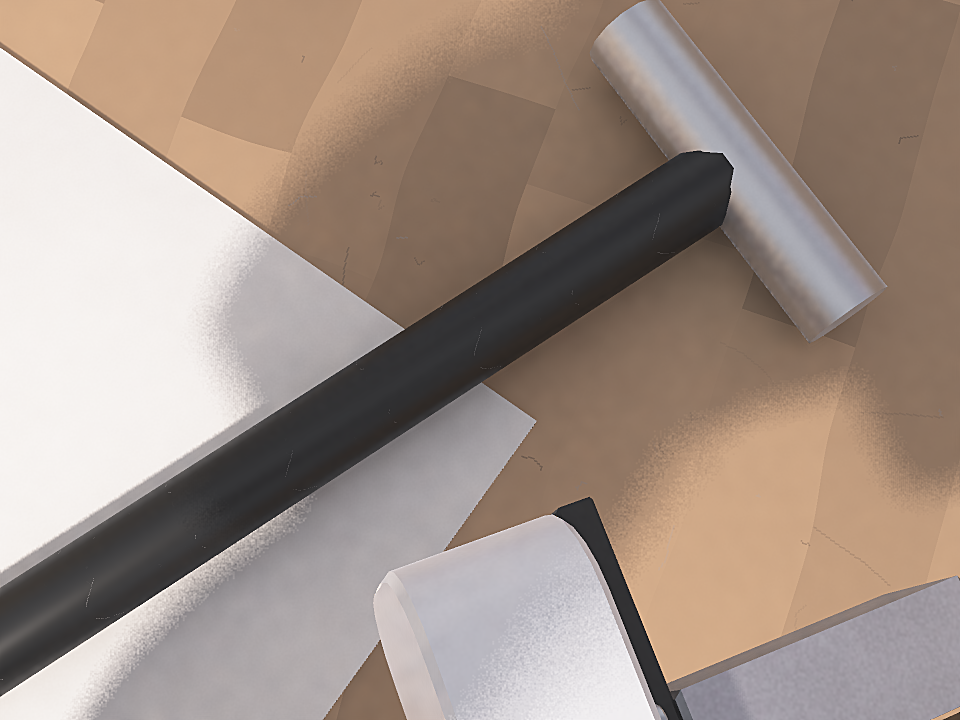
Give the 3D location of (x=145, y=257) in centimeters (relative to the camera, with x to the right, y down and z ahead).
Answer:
(-10.1, -3.1, 36.5)

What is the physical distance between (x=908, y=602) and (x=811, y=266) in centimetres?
17.4

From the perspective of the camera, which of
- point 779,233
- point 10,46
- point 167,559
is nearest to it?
point 167,559

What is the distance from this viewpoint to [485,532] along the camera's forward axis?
1.139 ft

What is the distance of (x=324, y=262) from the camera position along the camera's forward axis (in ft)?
1.206

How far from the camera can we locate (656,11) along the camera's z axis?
36.0 cm

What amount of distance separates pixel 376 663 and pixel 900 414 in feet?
0.554

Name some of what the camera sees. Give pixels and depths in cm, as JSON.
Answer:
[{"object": "hammer", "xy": [470, 339], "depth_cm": 33.4}]

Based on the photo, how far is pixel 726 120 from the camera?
0.350 meters

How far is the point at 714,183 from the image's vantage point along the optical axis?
1.136ft

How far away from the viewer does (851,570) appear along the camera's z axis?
346mm

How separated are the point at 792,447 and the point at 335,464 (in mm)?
133

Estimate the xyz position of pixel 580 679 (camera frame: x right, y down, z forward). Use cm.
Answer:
(1.3, 4.2, 15.9)

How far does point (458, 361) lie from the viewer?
33.4 cm

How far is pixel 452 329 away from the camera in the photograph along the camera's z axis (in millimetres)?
334

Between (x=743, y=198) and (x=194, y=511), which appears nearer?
(x=194, y=511)

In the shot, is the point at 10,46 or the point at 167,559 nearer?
the point at 167,559

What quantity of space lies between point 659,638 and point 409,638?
191mm
